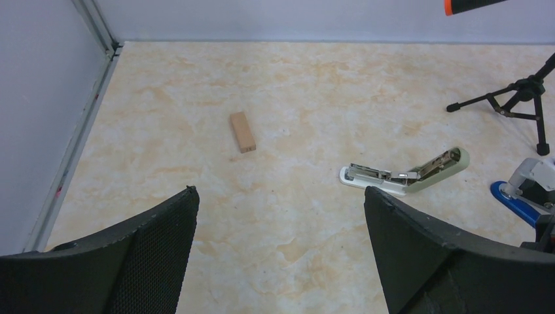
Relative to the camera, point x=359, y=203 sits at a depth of forty-three centimetres.
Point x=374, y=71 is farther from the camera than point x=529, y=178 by thirty-seven centimetres.
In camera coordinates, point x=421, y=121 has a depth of fifty-two centimetres.
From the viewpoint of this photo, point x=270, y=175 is forty-four centimetres away.
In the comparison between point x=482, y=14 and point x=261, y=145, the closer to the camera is point x=261, y=145.
